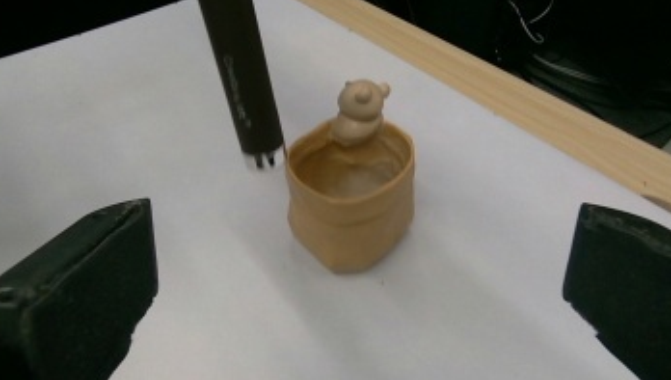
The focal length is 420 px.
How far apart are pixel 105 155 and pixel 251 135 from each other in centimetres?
24.4

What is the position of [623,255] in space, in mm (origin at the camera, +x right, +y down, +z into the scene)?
(50, 11, 74)

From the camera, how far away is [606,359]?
0.247 m

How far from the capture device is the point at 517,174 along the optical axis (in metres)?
0.340

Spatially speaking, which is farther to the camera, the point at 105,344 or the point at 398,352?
the point at 398,352

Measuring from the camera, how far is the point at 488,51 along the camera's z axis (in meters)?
1.446

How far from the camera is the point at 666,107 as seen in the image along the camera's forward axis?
152.3cm

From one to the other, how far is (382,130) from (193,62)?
0.274 metres

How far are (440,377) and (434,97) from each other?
0.259m

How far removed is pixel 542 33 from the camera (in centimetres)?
152.8

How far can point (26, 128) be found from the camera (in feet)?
1.217

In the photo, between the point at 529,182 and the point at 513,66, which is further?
the point at 513,66

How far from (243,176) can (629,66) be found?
142.0 cm

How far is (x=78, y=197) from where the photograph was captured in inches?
12.53

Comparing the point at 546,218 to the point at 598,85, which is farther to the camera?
the point at 598,85

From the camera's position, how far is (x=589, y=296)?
0.081 m

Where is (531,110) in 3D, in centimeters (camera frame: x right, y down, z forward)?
(19.8, -8.0, 43.0)
